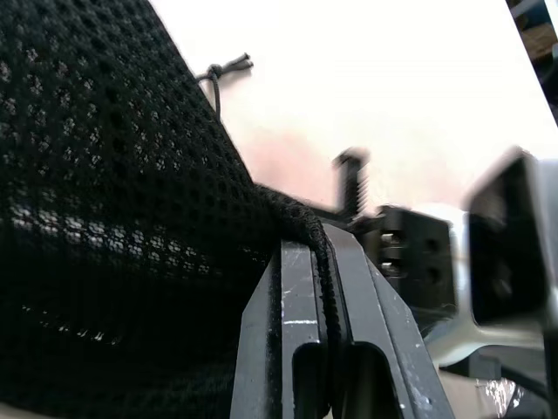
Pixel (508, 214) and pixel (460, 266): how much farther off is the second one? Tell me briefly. 26 millimeters farther.
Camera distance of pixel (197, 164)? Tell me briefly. 72 millimeters.
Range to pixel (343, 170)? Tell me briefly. Somewhere near 139 millimeters.
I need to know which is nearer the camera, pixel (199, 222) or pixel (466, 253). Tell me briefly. Pixel (199, 222) is closer to the camera.
